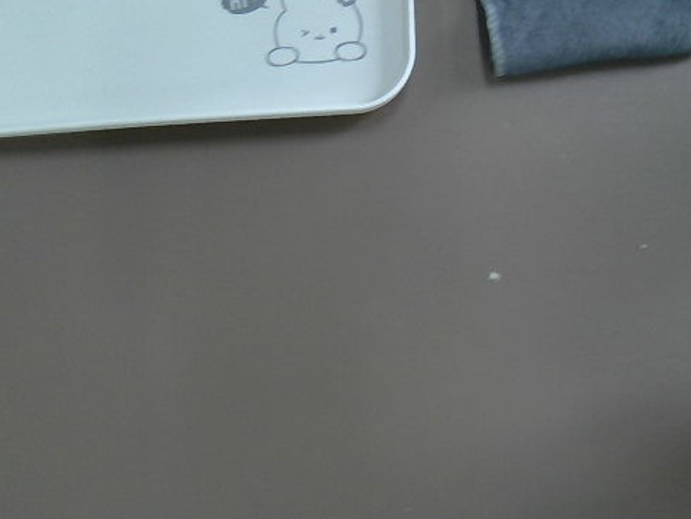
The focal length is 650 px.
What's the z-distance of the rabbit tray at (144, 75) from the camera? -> Depth: 414 mm.
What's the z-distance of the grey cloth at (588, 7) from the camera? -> Depth: 370 mm.
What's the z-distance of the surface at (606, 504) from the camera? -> Depth: 336 mm.
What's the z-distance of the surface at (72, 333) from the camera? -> Depth: 394 mm.
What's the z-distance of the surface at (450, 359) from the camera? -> Depth: 360 mm.
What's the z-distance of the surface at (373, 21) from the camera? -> Depth: 398 mm.
